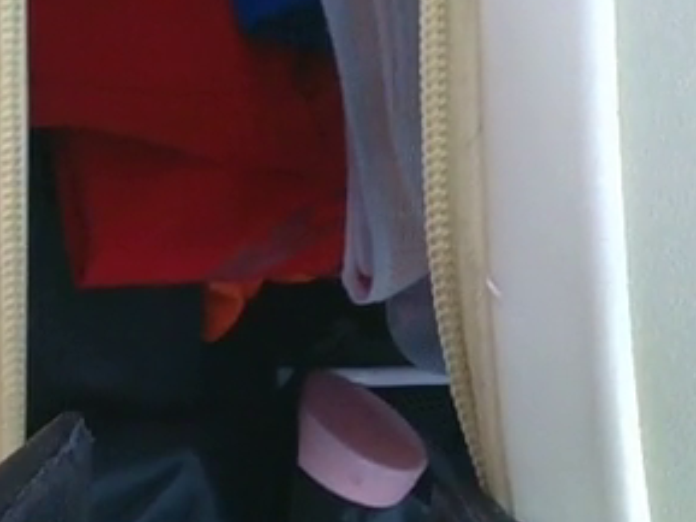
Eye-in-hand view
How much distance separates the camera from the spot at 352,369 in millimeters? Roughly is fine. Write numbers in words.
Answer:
three hundred seventy-one millimetres
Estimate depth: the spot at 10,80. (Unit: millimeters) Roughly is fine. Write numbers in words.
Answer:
one hundred sixty-six millimetres
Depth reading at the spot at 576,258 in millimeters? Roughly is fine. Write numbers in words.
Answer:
one hundred thirty-four millimetres
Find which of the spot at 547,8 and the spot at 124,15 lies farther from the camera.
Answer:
the spot at 124,15
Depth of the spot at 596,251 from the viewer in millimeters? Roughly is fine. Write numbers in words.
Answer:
one hundred thirty-four millimetres
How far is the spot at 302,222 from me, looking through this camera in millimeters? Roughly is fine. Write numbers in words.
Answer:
three hundred twenty-six millimetres
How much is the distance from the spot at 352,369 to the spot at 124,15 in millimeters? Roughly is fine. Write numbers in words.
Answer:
one hundred forty-four millimetres
